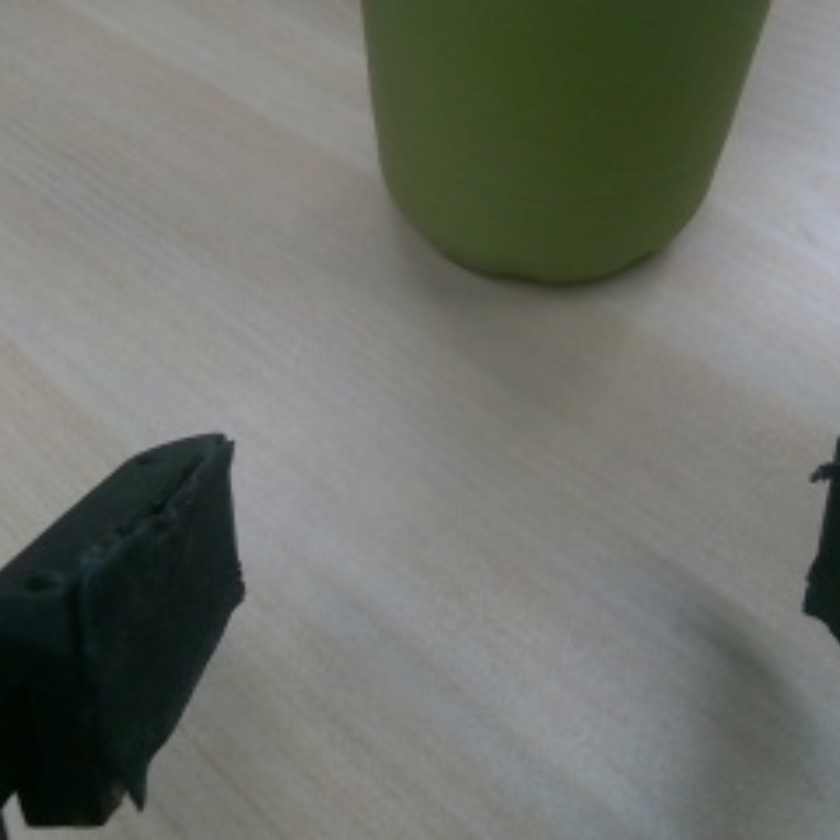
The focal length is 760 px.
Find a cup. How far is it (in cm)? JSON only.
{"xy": [554, 103], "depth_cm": 11.8}
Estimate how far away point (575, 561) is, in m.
0.121
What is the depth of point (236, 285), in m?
0.154
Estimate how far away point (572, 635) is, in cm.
11.5
